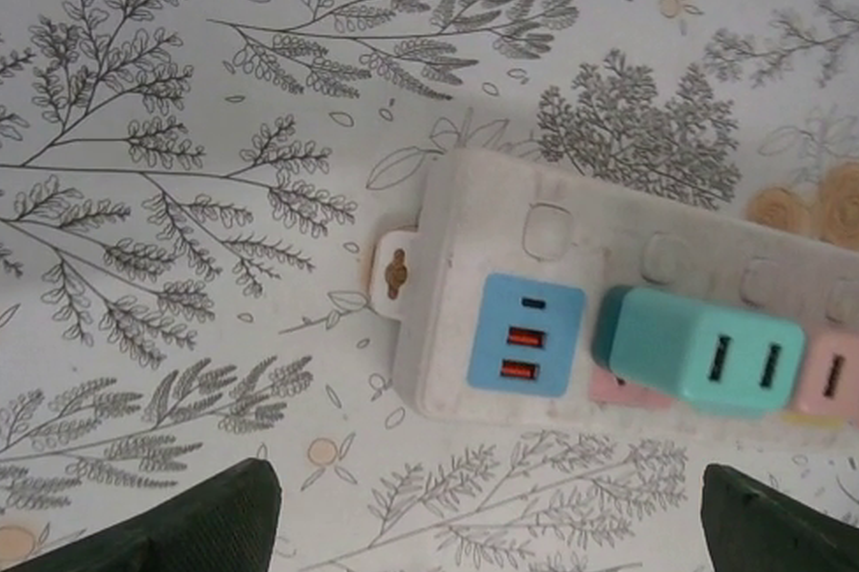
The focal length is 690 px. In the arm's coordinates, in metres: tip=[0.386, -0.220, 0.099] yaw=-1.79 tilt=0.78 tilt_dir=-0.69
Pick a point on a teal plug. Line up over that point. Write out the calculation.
Teal plug: pixel (699, 347)
Spot straight below the gripper: (384, 401)
Offset right in the image ≈ 0.061 m
Offset up in the image ≈ 0.024 m
Image right, in the arm's axes = (cos(yaw), sin(yaw)) = (cos(-1.79), sin(-1.79)) = (-0.217, -0.976)
Image up, in the arm's axes = (-sin(yaw), cos(yaw)) = (0.976, -0.217)
Move = offset right × image right + offset up × image up = 0.061 × (-0.217, -0.976) + 0.024 × (0.976, -0.217) = (0.010, -0.065) m
Goal = tip + move = (0.386, -0.220) + (0.010, -0.065) = (0.396, -0.285) m
Distance to move = √(0.010² + (-0.065)²) = 0.066 m
Lined up to begin with (within 0.02 m)? 0.066 ≥ 0.02, so no
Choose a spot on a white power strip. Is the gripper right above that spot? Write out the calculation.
White power strip: pixel (453, 273)
Spot straight below the gripper: (384, 401)
Offset right in the image ≈ 0.012 m
Offset up in the image ≈ 0.042 m
Image right, in the arm's axes = (cos(yaw), sin(yaw)) = (cos(-1.79), sin(-1.79)) = (-0.217, -0.976)
Image up, in the arm's axes = (-sin(yaw), cos(yaw)) = (0.976, -0.217)
Move = offset right × image right + offset up × image up = 0.012 × (-0.217, -0.976) + 0.042 × (0.976, -0.217) = (0.038, -0.021) m
Goal = tip + move = (0.386, -0.220) + (0.038, -0.021) = (0.424, -0.241) m
Distance to move = √(0.038² + (-0.021)²) = 0.043 m
Lined up (within 0.02 m)? 0.043 ≥ 0.02, so no
